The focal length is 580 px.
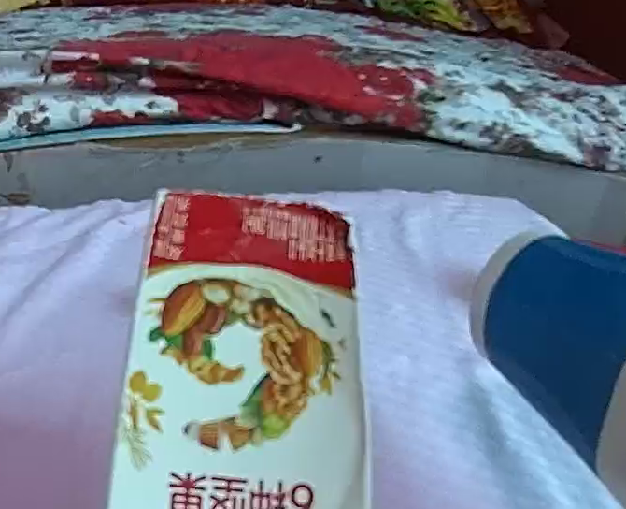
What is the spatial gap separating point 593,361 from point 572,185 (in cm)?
51.4

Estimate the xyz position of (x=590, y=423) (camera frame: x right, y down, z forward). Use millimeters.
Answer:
(75, 40, 134)

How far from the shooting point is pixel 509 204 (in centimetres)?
48.4

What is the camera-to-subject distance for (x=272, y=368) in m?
0.116

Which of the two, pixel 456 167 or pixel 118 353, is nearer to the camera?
pixel 118 353

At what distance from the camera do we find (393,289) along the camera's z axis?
1.097ft

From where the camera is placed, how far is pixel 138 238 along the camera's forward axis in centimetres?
35.1

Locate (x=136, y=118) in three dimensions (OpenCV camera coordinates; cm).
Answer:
(-13.6, -11.4, 43.8)

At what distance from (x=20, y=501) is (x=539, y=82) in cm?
70.0

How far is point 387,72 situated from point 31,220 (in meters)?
0.349

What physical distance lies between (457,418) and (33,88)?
1.281 ft

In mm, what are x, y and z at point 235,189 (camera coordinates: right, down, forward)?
(-62, -55, 470)

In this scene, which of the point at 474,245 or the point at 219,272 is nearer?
the point at 219,272

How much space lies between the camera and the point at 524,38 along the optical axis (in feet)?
4.157

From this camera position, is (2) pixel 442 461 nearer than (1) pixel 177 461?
No

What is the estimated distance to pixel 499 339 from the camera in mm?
179

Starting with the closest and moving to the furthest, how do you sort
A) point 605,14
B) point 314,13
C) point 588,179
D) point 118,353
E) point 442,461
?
1. point 442,461
2. point 118,353
3. point 588,179
4. point 314,13
5. point 605,14

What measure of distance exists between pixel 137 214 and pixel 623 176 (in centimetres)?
54.9

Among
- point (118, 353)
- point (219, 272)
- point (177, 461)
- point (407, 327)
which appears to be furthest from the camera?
point (407, 327)

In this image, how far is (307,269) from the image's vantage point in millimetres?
134

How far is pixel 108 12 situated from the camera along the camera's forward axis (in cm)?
85.2

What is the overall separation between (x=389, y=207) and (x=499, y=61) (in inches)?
23.28

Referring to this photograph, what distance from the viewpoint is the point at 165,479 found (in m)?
0.096
